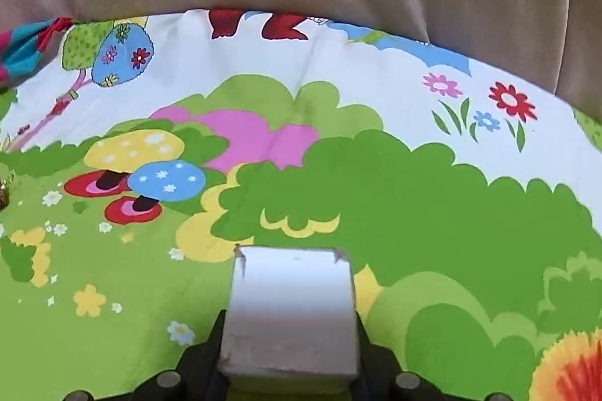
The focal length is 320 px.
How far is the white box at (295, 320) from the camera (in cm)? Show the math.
Real span ≈ 3.8 cm
Edge pixels: (226, 318), (356, 323)
Span in the image = sqrt((356 - 226)^2 + (323 - 318)^2) = 130 px
Depth = focal length * real span / span in the image = 320 * 3.8 / 130 = 9.4 cm
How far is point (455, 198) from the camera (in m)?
0.163
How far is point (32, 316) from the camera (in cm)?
12.2
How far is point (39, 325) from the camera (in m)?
0.119
